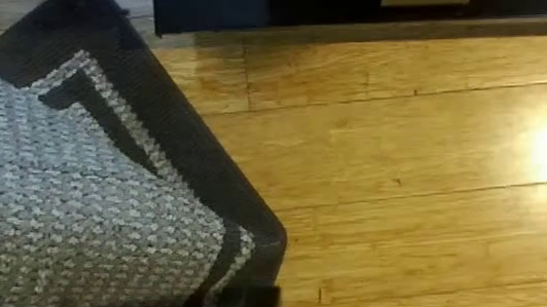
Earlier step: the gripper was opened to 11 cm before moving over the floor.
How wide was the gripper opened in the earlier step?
The gripper was opened to 11 cm.
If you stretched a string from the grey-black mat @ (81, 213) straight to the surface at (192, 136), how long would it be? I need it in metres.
approximately 0.200 m
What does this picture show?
It shows the corner of a grey woven mat with a black border on a shiny, light wooden floor, with something dark along the top edge.
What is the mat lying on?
The mat is lying on the wooden floor.
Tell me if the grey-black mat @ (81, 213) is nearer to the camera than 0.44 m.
nope
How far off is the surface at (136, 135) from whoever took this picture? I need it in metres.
approximately 1.050 m
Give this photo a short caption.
Mat corner on wooden floor
